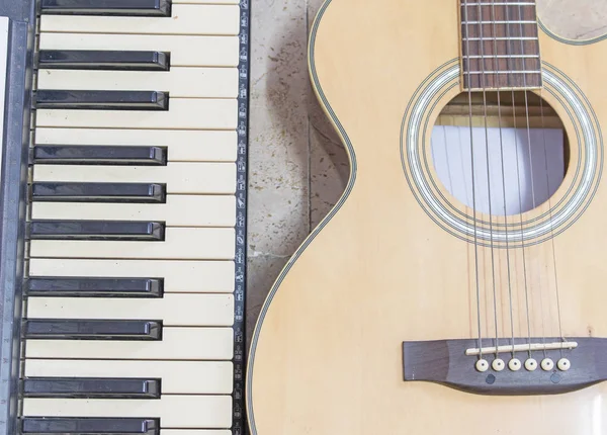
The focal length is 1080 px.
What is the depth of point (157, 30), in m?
0.78
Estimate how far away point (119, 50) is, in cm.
77.5
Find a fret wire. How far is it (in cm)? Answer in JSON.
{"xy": [503, 72], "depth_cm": 76.0}
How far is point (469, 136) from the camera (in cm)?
80.3
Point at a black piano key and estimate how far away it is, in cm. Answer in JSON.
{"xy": [91, 329], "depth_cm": 74.5}
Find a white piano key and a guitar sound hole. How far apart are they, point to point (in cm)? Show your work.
White piano key: pixel (143, 349), depth ≈ 74.9 cm
Guitar sound hole: pixel (500, 151), depth ≈ 79.8 cm
Gap in the image plane ≈ 29.2 cm
Depth gap = 79.8 − 74.9 = 4.9 cm
Straight-line distance = √(gap in the image plane² + depth gap²) = √(29.2² + 4.9²) = 29.6 cm
